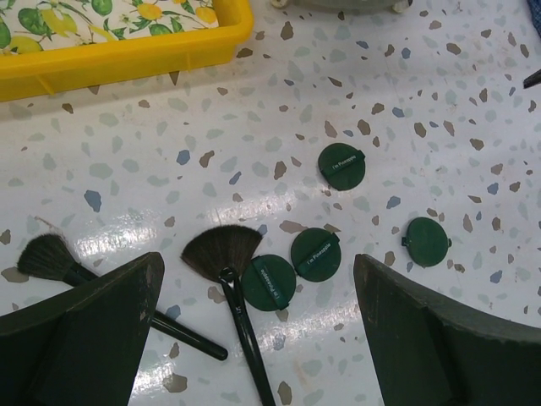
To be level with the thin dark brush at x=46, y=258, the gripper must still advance 0.066 meters.
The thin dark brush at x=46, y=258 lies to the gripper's left.
